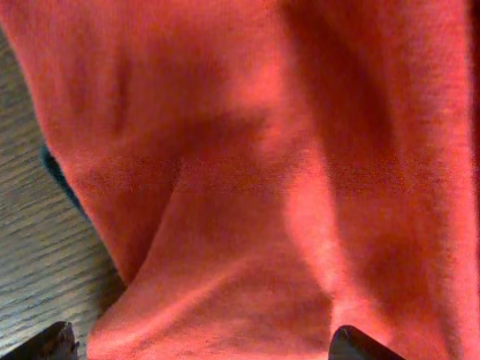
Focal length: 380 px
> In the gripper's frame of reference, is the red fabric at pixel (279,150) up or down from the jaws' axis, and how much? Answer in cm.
4.8 up
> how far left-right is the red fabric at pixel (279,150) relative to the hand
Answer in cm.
1.7 right
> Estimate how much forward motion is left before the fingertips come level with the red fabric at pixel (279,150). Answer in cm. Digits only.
1.0
